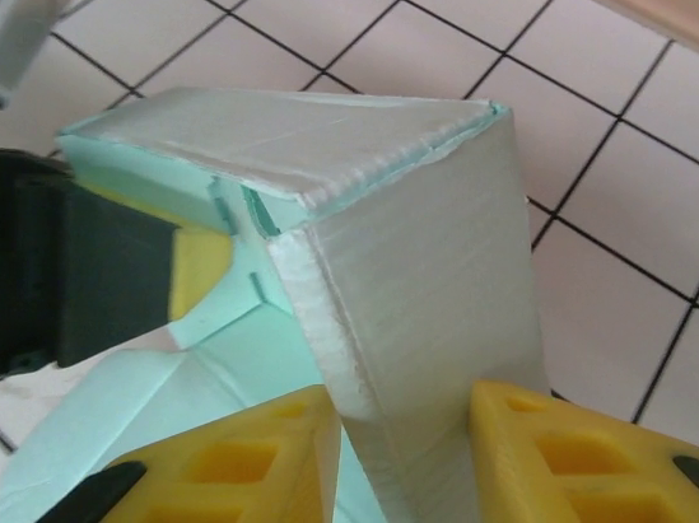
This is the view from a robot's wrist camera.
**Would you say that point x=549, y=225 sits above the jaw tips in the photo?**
yes

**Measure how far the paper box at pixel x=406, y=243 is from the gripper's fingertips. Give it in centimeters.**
3.4

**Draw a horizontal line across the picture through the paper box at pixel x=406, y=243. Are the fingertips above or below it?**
below

